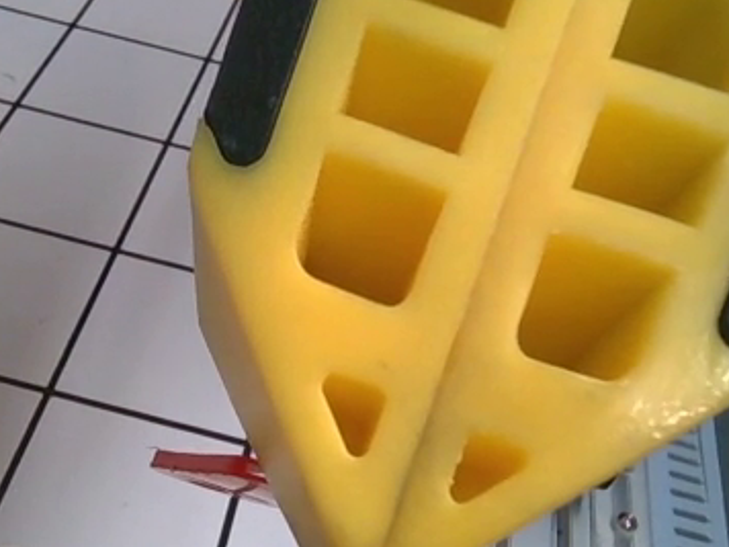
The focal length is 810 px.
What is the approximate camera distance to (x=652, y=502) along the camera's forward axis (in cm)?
41.1

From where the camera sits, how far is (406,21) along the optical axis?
6.9 cm

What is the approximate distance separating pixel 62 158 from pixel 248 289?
45.7 cm

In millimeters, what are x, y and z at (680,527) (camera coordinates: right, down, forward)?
(155, 126, 405)

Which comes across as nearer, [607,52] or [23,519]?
[607,52]

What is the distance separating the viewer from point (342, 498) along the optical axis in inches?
2.51

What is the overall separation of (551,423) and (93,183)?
0.45 meters

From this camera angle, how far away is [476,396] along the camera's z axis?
66mm

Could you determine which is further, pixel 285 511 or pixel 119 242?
pixel 119 242

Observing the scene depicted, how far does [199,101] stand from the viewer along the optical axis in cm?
55.0

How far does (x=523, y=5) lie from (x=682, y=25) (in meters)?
0.02

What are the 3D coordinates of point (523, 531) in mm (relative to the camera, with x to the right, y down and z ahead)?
(75, 122, 383)

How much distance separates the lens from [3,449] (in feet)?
1.14

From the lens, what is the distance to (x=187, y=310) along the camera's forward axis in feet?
1.40

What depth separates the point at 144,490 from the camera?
0.35m

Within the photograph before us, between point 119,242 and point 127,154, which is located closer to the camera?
point 119,242

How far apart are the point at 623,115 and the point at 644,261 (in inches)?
0.48
